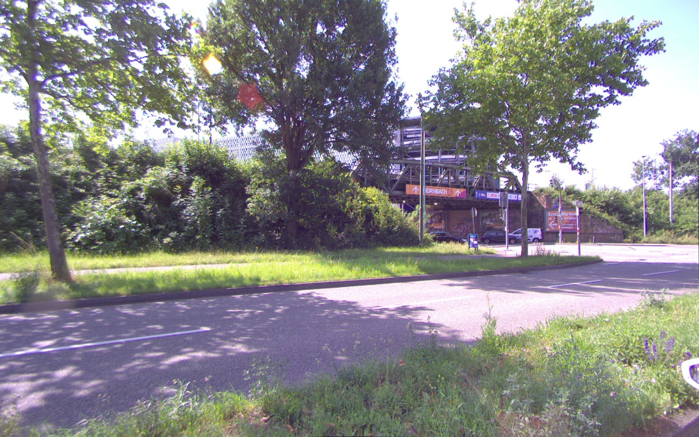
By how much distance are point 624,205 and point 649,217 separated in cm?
299

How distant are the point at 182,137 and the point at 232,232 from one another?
24.2 feet

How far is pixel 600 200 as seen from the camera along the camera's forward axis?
46.8 metres

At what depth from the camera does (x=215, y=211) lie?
21.7 m

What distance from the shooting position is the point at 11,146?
20299mm

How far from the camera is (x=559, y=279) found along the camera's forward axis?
10945mm

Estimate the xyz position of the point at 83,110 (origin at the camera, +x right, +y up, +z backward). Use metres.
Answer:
(-8.10, 3.20, -10.83)

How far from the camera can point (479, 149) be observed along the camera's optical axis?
19.4 meters

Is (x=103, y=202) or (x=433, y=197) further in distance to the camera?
(x=433, y=197)

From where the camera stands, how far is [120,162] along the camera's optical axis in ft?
73.1

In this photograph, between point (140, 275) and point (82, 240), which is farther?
point (82, 240)

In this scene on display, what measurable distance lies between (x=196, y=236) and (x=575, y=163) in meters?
21.1

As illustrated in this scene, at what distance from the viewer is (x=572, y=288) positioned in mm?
9171

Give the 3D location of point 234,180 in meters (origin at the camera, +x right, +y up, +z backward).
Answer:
(-8.59, 2.88, -26.21)

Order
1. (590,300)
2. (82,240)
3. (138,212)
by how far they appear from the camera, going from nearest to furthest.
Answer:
(590,300) → (82,240) → (138,212)

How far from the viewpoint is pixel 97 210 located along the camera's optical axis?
17.5m

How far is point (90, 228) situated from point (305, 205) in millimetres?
10661

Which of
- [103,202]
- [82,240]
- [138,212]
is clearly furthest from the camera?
[138,212]

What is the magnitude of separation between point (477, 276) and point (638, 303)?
20.7 feet

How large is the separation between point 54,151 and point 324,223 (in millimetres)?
17155

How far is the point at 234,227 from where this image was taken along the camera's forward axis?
2119 cm

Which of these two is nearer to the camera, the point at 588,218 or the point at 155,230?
the point at 155,230

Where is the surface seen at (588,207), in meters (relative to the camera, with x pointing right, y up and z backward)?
(30.08, 1.65, -45.67)
